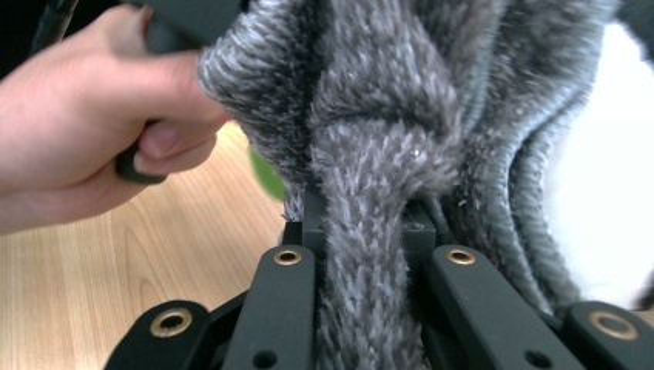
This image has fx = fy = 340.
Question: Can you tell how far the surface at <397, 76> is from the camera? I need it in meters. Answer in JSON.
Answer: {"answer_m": 0.075}

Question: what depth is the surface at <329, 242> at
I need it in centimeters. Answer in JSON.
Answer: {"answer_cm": 7.7}

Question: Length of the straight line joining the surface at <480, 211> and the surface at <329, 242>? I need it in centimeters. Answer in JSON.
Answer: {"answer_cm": 4.7}

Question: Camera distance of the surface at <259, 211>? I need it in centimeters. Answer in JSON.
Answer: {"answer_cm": 25.0}

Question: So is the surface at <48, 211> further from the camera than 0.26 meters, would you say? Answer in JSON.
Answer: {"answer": false}

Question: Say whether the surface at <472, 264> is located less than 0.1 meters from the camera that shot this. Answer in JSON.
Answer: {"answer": true}

